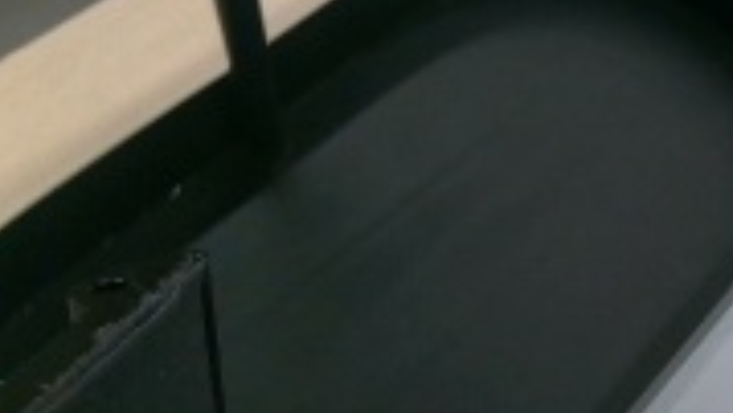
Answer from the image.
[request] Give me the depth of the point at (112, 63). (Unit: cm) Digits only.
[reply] 35.2
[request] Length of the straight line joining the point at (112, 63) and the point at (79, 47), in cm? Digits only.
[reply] 1.7
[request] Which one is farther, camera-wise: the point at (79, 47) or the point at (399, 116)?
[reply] point at (79, 47)
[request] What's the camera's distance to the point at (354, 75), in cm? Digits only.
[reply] 30.8
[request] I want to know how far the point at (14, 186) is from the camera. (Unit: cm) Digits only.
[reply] 32.2
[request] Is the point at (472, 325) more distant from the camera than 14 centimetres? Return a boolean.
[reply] True
